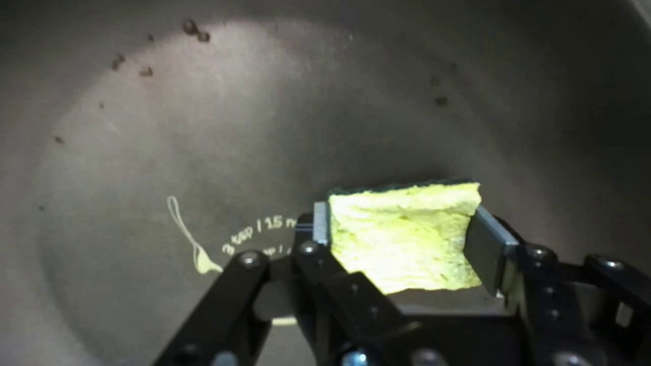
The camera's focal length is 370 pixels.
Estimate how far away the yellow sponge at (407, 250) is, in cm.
16.3
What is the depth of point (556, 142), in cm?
16.3
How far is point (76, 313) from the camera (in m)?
0.189
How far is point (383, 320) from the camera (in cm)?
8.6
